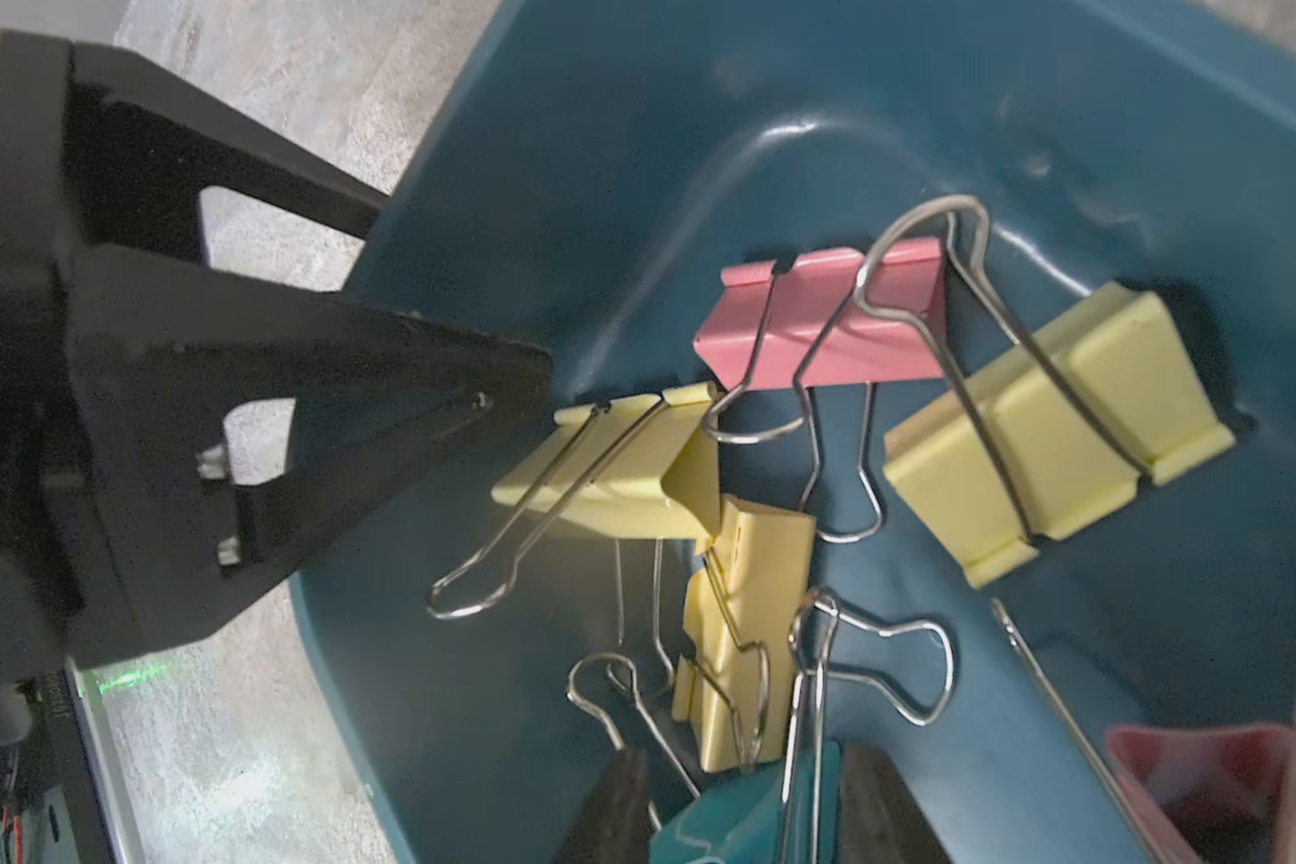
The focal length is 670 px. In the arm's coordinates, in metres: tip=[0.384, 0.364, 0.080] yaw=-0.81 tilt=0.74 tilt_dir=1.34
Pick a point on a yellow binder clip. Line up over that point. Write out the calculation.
Yellow binder clip: at (1033, 445)
Going straight down, the gripper lands at: (862, 682)
Error right in the image ≈ 0.036 m
Error up in the image ≈ 0.045 m
Image right, in the arm's axes = (cos(yaw), sin(yaw)) = (cos(-0.81), sin(-0.81)) = (0.689, -0.724)
Image up, in the arm's axes = (-sin(yaw), cos(yaw)) = (0.724, 0.689)
Move = error right × image right + error up × image up = 0.036 × (0.689, -0.724) + 0.045 × (0.724, 0.689) = (0.057, 0.005) m
New position = tip + move = (0.384, 0.364) + (0.057, 0.005) = (0.441, 0.369) m
Distance to move = √(0.057² + 0.005²) = 0.057 m
Already lined up (within 0.02 m)? 0.057 ≥ 0.02, so no
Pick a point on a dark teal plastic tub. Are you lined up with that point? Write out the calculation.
Dark teal plastic tub: at (795, 37)
Going straight down, the gripper lands at: (862, 682)
Error right in the image ≈ -0.002 m
Error up in the image ≈ 0.120 m
Image right, in the arm's axes = (cos(yaw), sin(yaw)) = (cos(-0.81), sin(-0.81)) = (0.689, -0.724)
Image up, in the arm's axes = (-sin(yaw), cos(yaw)) = (0.724, 0.689)
Move = error right × image right + error up × image up = -0.002 × (0.689, -0.724) + 0.120 × (0.724, 0.689) = (0.086, 0.084) m
New position = tip + move = (0.384, 0.364) + (0.086, 0.084) = (0.470, 0.448) m
Distance to move = √(0.086² + 0.084²) = 0.120 m
Lined up (within 0.02 m)? 0.120 ≥ 0.02, so no
